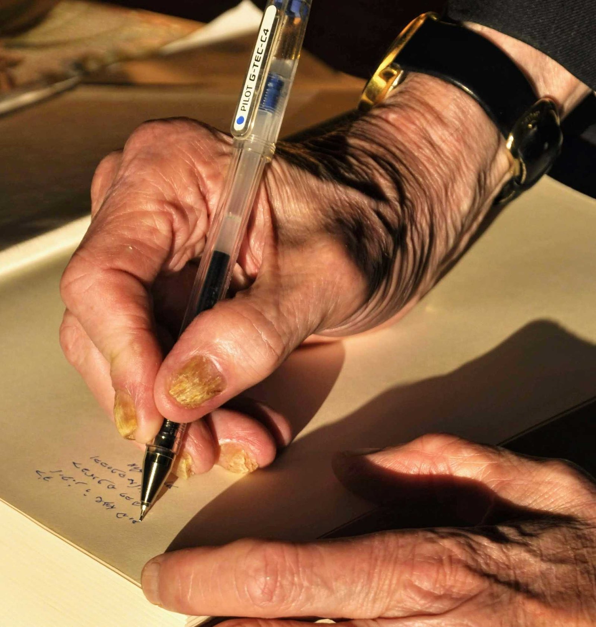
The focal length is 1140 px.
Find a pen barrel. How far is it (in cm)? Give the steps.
Location: (227, 226)
Edge pixels: (182, 332), (257, 142)
Apparent size = √((257 - 182)² + (332 - 142)²) = 204 px
True size ≈ 5.1 cm
Depth = focal length × true size / apparent size = 1140 × 5.1 / 204 = 28.5 cm
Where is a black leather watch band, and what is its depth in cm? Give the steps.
Location: (482, 86)
Edge pixels: (401, 34), (557, 152)
Apparent size = √((557 - 401)² + (152 - 34)²) = 196 px
True size ≈ 5.9 cm
Depth = focal length × true size / apparent size = 1140 × 5.9 / 196 = 34.3 cm
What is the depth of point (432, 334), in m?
0.338
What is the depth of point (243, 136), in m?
0.289
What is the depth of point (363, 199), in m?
0.308
